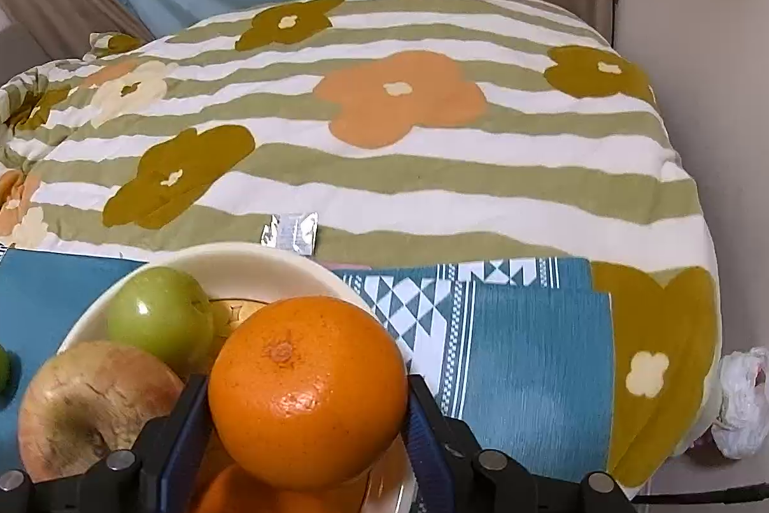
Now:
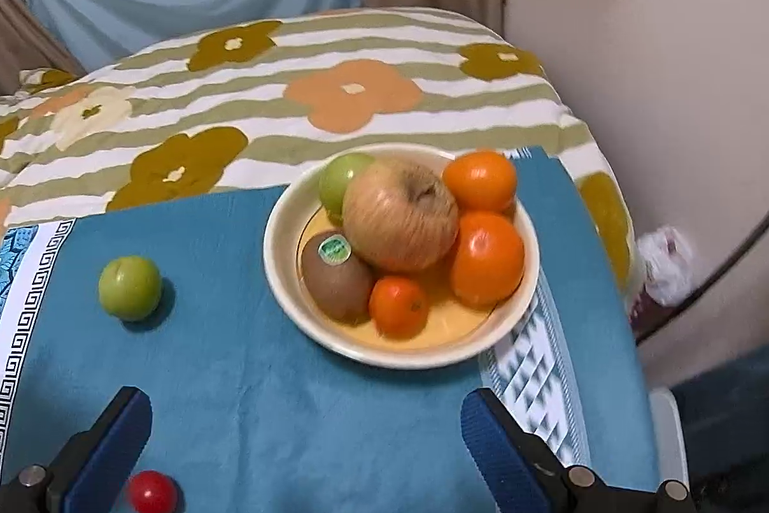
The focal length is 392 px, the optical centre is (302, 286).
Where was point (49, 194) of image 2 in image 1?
[72, 176]
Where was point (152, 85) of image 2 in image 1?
[195, 63]
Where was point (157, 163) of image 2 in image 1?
[162, 161]
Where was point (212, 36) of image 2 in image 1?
[270, 11]
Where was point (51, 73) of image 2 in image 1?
[119, 38]
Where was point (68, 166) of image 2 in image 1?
[94, 148]
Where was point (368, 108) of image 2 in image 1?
[409, 118]
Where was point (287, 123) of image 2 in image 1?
[303, 128]
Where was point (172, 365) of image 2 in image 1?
[2, 454]
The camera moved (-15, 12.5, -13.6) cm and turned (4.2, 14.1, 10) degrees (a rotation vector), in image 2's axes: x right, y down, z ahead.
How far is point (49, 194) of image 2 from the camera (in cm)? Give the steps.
Match in image 1: (72, 176)
Lens distortion: too large to triangulate
Depth ≈ 76.6 cm
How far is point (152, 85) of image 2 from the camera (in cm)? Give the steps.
Match in image 1: (195, 63)
Lens distortion: too large to triangulate
Depth ≈ 93.2 cm
